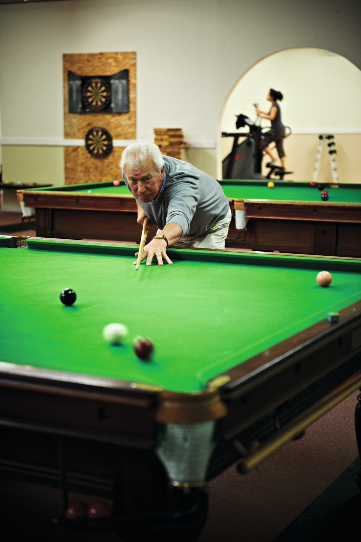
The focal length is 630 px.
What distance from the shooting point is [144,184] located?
115 inches

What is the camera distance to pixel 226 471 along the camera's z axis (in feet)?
8.02

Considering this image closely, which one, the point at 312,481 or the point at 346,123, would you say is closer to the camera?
the point at 312,481

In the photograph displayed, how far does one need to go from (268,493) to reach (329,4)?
7211 millimetres

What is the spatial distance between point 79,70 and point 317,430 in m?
8.09

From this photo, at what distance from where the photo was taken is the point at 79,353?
1.40m

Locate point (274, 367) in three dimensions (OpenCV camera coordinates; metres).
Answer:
(0.20, 0.20, 1.31)

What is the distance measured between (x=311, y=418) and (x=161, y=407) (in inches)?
23.0

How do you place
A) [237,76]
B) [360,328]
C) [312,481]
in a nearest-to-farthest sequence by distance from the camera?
[360,328] < [312,481] < [237,76]

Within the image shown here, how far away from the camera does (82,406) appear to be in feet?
3.91

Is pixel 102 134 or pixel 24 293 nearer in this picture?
pixel 24 293

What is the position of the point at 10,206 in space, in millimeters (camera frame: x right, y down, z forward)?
(-2827, -1078, 10430)

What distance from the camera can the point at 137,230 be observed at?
15.3 ft

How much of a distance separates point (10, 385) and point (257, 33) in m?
8.02

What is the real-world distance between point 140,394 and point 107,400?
0.08 m

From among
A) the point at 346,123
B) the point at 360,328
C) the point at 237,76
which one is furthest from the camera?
the point at 346,123

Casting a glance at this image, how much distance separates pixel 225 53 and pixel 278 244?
503cm

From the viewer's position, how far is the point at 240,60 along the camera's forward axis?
28.0 feet

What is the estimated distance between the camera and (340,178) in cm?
1157

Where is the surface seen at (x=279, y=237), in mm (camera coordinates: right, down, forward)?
(692, -235, 4371)

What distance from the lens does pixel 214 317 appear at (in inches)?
69.0

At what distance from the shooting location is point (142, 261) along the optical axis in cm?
270
